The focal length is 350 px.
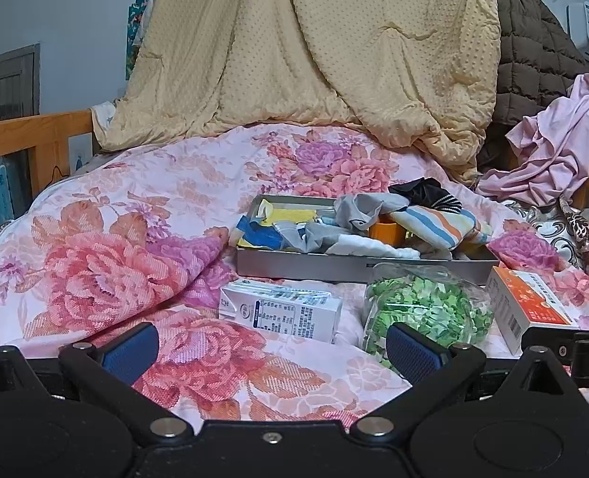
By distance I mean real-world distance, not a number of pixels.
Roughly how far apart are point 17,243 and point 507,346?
0.492 meters

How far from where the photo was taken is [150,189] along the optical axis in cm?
45.8

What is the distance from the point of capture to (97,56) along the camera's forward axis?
1147 millimetres

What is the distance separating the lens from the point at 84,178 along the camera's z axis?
0.393m

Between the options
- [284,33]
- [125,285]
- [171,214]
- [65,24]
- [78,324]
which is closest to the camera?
[78,324]

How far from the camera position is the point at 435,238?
39.9 cm

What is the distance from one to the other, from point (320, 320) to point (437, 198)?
0.251 metres

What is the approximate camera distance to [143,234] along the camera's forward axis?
0.361 meters

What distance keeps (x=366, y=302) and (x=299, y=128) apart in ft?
2.005

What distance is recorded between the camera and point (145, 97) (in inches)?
37.04

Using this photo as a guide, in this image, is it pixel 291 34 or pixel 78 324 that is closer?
pixel 78 324

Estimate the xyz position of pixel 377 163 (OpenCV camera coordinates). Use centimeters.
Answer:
(19.7, -17.7, 80.7)

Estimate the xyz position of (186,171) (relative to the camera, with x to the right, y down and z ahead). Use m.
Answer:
(-0.194, -0.124, 0.612)

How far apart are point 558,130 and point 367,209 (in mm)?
545

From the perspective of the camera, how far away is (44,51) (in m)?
1.105

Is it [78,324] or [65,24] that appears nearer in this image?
[78,324]

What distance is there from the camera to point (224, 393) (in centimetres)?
22.4

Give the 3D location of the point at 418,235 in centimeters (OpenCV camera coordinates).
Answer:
(15.2, -0.5, 41.3)

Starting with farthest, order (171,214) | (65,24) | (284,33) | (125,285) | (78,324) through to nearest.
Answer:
(65,24), (284,33), (171,214), (125,285), (78,324)

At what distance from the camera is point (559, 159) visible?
1.915 feet

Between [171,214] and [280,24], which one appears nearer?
[171,214]

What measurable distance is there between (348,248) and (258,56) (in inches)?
30.38

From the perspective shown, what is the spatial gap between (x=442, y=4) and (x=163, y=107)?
95.6 cm
